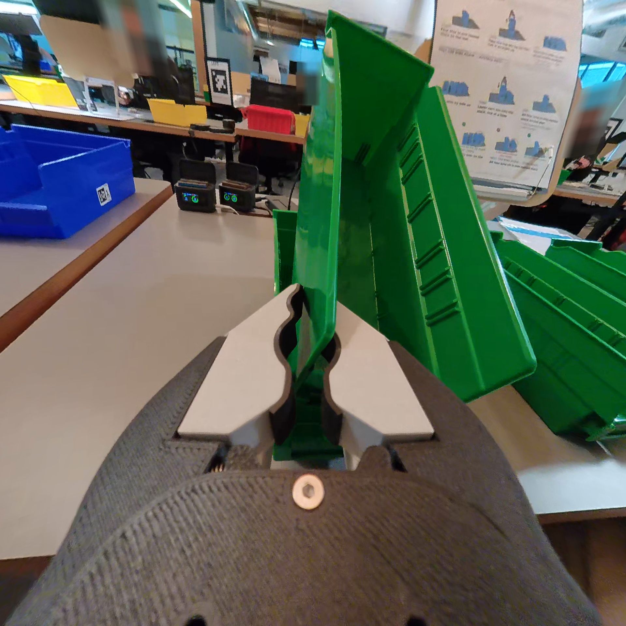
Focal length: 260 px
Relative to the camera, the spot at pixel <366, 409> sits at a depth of 7.0 cm.
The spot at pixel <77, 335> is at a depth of 27.5 cm.
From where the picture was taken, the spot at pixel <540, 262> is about 36.0 cm away.
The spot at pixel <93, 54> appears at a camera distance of 131.5 cm.
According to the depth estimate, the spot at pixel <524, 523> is 5.0 cm from the camera.
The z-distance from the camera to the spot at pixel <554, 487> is 22.1 cm.
